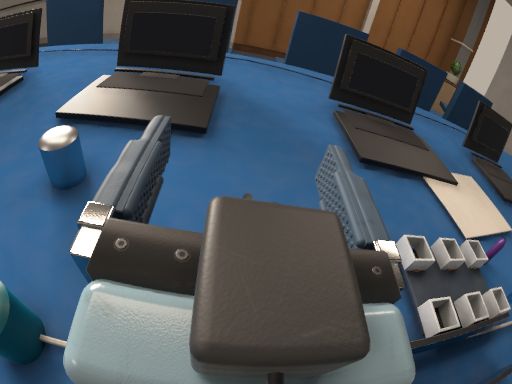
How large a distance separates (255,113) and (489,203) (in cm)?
69.0

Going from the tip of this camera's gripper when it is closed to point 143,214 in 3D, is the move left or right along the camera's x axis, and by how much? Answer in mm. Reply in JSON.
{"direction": "left", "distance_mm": 48}

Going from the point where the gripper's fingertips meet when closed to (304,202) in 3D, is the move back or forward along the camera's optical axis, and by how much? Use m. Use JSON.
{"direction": "forward", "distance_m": 0.220}

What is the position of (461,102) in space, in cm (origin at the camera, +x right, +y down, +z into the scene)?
(171.3, -74.6, 160.4)

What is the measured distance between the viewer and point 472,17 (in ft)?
8.81

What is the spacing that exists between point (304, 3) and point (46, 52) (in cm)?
414.4

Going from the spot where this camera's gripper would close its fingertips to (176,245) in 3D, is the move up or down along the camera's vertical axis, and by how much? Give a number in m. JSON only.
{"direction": "down", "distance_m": 0.041}

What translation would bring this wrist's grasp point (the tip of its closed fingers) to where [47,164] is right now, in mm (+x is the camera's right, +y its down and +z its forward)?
(-265, -9, 104)

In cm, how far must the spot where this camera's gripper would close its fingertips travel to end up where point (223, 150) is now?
28.1

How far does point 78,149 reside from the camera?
0.28 m

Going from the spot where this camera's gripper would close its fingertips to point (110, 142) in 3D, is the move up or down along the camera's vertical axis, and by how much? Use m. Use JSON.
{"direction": "up", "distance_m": 0.057}

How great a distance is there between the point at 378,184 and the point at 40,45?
20.131 feet

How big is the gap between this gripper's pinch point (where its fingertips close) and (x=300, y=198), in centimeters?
23.8

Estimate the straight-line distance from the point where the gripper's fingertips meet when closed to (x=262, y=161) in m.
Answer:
0.27

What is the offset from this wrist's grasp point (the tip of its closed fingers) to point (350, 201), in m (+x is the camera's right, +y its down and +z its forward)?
(0.049, 0.031, -0.039)

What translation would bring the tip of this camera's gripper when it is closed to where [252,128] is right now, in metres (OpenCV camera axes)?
(-0.002, -0.099, 0.349)

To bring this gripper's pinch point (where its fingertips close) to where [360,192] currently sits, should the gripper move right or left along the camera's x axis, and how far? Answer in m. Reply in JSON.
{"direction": "right", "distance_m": 0.057}

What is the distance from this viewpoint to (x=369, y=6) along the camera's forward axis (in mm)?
3346

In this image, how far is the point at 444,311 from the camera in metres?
0.25

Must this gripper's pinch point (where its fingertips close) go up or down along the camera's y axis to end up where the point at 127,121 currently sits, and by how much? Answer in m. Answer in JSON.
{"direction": "up", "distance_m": 0.101}
